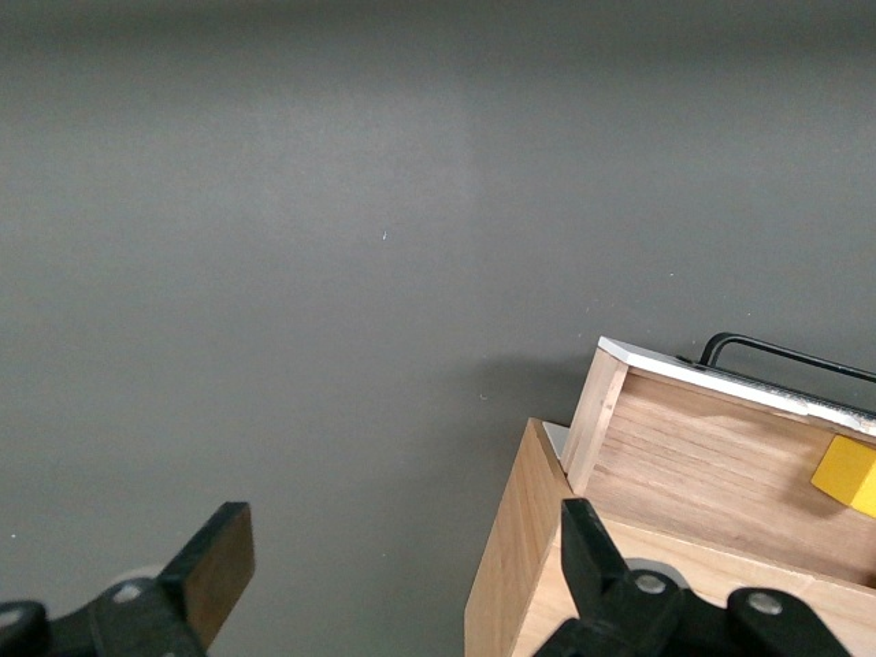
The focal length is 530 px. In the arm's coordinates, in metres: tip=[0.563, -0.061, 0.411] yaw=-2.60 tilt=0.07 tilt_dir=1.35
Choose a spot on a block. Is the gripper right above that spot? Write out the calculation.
Block: at (843, 475)
Where the gripper would land: (451, 337)
Gap right in the picture ≈ 0.329 m
Gap up in the picture ≈ -0.100 m
Picture right, in the arm's axes = (cos(yaw), sin(yaw)) = (cos(-2.60), sin(-2.60)) = (-0.857, -0.516)
Picture up, in the arm's axes = (-sin(yaw), cos(yaw)) = (0.516, -0.857)
Move = gap right · picture right + gap up · picture up = 0.329 · (-0.857, -0.516) + (-0.100) · (0.516, -0.857) = (-0.334, -0.084) m
New position = tip + move = (0.563, -0.061) + (-0.334, -0.084) = (0.229, -0.145) m
Length of the move = √((-0.334)² + (-0.084)²) = 0.344 m
Lined up (within 0.02 m)? 0.344 ≥ 0.02, so no
